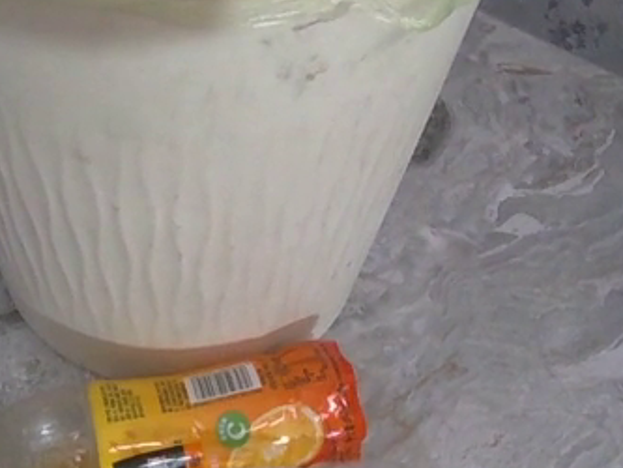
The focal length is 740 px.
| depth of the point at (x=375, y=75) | 240 mm |
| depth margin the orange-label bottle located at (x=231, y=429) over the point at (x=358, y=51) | 102 mm |
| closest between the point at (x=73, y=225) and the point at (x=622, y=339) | the point at (x=73, y=225) |
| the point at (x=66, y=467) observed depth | 307 mm |
